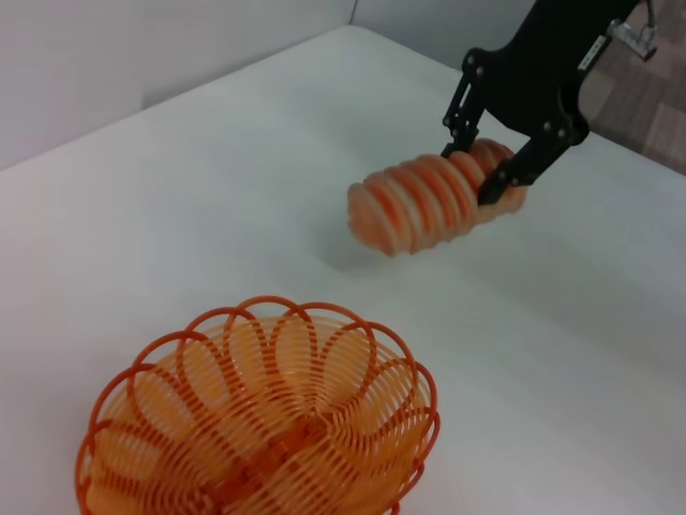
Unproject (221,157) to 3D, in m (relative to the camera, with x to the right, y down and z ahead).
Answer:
(-0.090, -0.081, 0.512)

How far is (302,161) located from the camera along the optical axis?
54.0 centimetres

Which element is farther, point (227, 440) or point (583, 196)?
point (583, 196)

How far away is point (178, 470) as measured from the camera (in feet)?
0.97

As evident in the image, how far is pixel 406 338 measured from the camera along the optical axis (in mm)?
413

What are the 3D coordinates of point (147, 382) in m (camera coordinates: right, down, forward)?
(-0.085, 0.055, 0.295)

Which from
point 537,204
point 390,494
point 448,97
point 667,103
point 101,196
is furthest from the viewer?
point 667,103

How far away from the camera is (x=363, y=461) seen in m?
0.32

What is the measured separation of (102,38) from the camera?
1.467 feet

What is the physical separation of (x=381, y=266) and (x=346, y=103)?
23.8 cm

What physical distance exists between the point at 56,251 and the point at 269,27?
34.8 cm

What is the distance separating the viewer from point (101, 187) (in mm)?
446

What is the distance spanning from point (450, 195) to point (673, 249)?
302 mm

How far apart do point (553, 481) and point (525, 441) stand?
0.03m

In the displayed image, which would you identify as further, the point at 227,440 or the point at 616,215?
the point at 616,215

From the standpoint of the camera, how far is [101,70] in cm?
46.4

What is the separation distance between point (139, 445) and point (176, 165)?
0.831ft

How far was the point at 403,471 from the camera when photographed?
0.980 feet

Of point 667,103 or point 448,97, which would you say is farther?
point 667,103

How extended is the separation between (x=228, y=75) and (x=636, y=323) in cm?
41.3

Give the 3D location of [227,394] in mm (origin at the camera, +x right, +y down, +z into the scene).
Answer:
(-54, 67, 330)

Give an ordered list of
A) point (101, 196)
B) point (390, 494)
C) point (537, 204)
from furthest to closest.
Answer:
point (537, 204) → point (101, 196) → point (390, 494)

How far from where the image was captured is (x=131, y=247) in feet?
1.35
